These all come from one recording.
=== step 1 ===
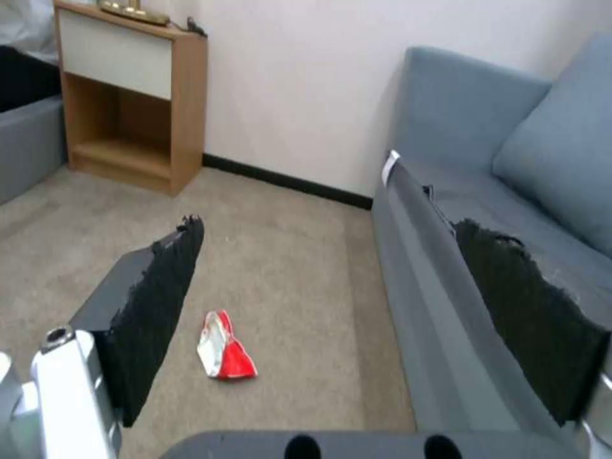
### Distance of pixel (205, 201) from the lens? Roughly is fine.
Around 122 cm

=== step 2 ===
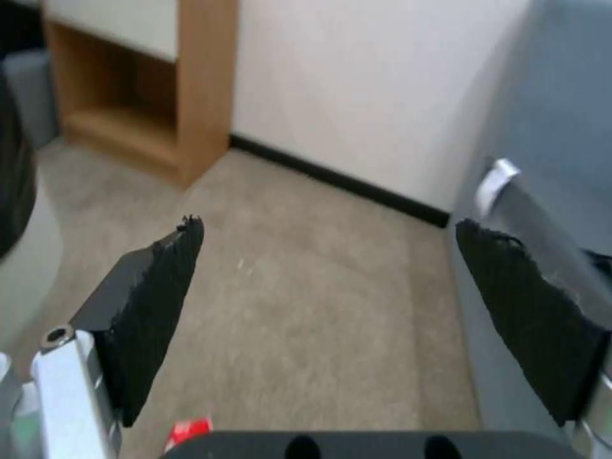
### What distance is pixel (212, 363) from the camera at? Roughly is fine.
Around 55 cm

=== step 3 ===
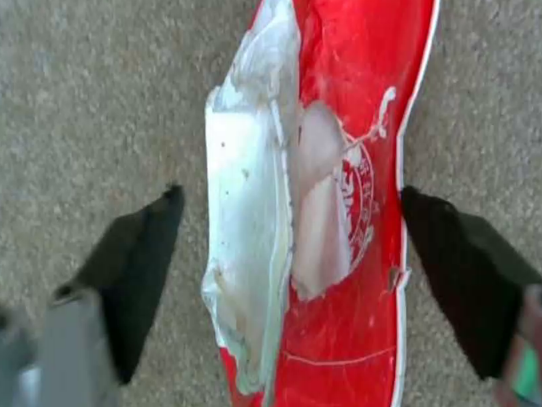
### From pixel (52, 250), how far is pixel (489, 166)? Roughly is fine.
Around 20 cm

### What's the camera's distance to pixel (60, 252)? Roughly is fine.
Around 15 cm

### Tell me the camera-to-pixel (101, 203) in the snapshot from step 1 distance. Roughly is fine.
Around 103 cm

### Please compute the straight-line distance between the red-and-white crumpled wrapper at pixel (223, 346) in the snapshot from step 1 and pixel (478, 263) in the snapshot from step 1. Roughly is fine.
Around 61 cm

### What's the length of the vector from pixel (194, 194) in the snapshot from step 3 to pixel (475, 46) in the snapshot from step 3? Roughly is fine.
Around 13 cm

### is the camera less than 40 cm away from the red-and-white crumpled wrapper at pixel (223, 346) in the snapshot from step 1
No

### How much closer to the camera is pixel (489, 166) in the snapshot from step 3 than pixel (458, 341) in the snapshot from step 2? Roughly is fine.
59 cm

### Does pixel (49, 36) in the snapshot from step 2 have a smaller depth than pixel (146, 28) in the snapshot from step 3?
No

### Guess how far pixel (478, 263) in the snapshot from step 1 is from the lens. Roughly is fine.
Around 11 cm

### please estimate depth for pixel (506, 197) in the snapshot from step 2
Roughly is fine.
Around 63 cm

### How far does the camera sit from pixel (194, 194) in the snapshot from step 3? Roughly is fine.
Around 14 cm

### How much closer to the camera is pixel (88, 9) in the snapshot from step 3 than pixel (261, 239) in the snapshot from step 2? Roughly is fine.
69 cm

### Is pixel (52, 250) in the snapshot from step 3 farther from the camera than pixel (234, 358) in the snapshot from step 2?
No

